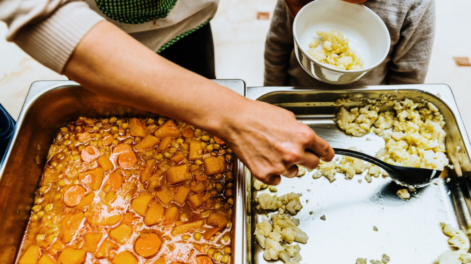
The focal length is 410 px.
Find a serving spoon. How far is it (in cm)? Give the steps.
Pixel: (397, 171)
Edges: (333, 150), (430, 181)
Span in the image = sqrt((430 - 333)^2 + (181 - 150)^2) = 102 px
True span: about 17.0 cm
Depth = focal length * true span / span in the image = 410 * 17.0 / 102 = 68.3 cm
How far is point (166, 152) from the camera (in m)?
0.776
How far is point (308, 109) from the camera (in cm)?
80.0
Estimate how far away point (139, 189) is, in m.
0.743
